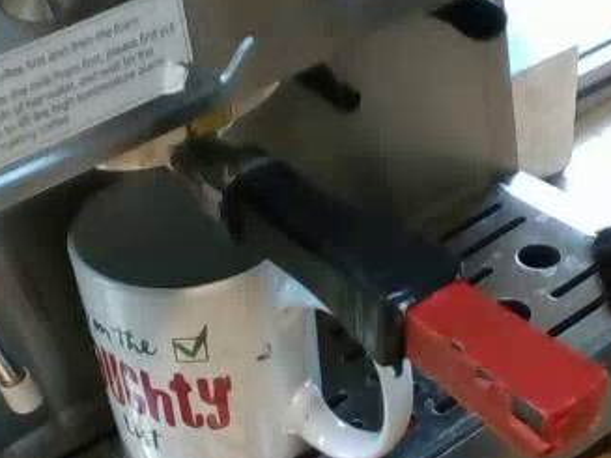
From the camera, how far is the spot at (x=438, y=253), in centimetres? 27.7 centimeters
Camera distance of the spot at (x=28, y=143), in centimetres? 25.5 centimeters
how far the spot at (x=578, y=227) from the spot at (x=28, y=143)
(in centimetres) 32.0 centimeters
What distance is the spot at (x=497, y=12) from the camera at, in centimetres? 40.9 centimeters
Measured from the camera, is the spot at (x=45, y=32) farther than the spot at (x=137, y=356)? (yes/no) no
